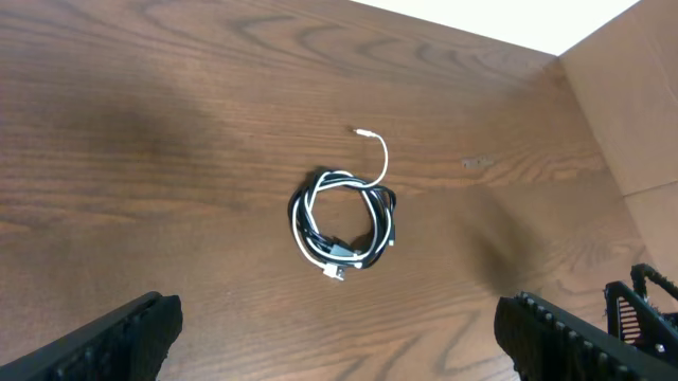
Prompt: Which is the closer of the two, point x=626, y=82 or point x=385, y=65?
Response: point x=385, y=65

Prompt: Guess how far point x=521, y=336 is from the lens. No need to be exact.
Response: 9 centimeters

Prompt: For this image, determine the depth of point x=27, y=175. No need to be exact.
Response: 29 centimeters

Prompt: quick check: point x=458, y=35 or point x=435, y=269 closer to cam?
Response: point x=435, y=269

